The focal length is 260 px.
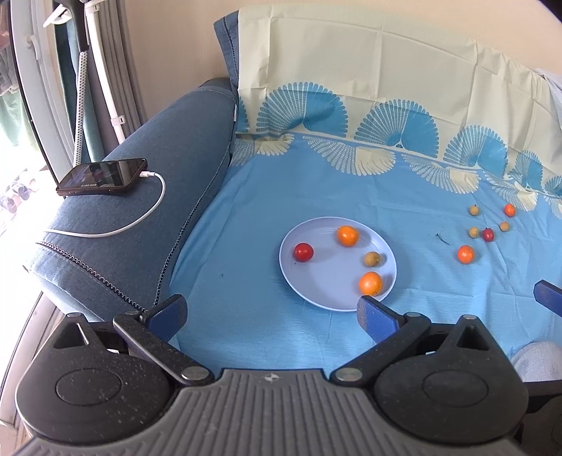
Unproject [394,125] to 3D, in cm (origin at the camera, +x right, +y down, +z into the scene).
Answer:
(33.9, -30.8, 63.6)

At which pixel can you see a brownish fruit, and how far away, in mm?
(372,259), 403 mm

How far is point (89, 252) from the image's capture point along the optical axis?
249mm

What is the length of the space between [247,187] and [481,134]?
2.392 ft

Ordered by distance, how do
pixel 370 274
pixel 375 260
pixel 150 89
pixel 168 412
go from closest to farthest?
pixel 168 412, pixel 370 274, pixel 375 260, pixel 150 89

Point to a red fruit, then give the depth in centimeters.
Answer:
(303, 252), 41.2 centimeters

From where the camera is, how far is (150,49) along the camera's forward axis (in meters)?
0.71

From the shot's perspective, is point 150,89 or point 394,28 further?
point 150,89

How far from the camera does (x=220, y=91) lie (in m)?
0.65

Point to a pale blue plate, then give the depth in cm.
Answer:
[316,281], 39.8 cm

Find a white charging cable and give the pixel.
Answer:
[163,190]

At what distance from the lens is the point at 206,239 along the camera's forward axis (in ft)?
1.49

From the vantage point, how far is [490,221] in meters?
0.49

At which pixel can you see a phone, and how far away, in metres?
[102,176], 0.318 metres

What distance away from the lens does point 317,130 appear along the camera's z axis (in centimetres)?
67.5

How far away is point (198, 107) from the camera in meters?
0.55

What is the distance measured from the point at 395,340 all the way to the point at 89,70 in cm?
91.1

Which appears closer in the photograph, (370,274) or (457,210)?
(370,274)

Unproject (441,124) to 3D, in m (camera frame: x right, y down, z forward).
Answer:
(0.491, -0.324, 0.602)

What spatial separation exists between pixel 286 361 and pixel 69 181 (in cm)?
42.1

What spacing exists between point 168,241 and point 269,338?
21.0 cm

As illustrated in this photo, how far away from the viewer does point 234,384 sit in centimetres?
5.7
